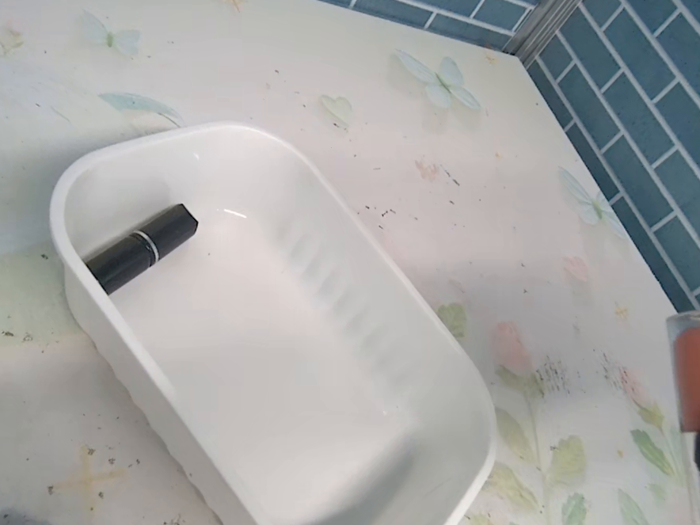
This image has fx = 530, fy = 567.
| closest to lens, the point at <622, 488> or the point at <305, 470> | point at <305, 470> |
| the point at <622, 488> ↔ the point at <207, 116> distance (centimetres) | 43.8 |
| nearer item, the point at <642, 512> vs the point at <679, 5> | point at <642, 512> |
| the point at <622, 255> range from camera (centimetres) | 64.8 |
